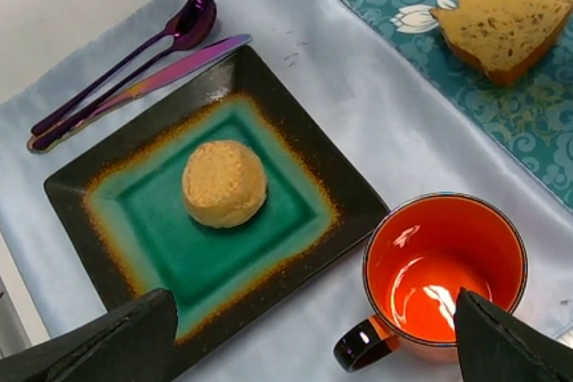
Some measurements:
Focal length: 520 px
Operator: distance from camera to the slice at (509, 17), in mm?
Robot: Maybe 401 mm.
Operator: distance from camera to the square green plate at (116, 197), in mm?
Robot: Maybe 424 mm.
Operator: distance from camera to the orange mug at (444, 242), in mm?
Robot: Maybe 347 mm.
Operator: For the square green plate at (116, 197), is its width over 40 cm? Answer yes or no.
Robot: no
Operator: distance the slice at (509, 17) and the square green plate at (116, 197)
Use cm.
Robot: The distance is about 34 cm.
